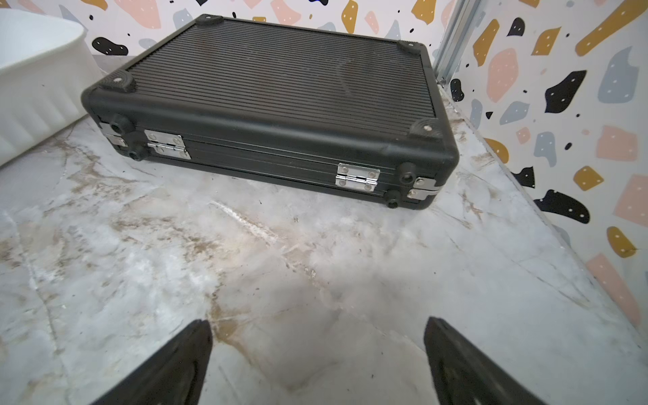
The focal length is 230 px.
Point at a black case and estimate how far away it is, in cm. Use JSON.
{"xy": [316, 110], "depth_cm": 17.9}
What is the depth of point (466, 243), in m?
0.190
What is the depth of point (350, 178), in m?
0.183
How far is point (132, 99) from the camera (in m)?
0.177
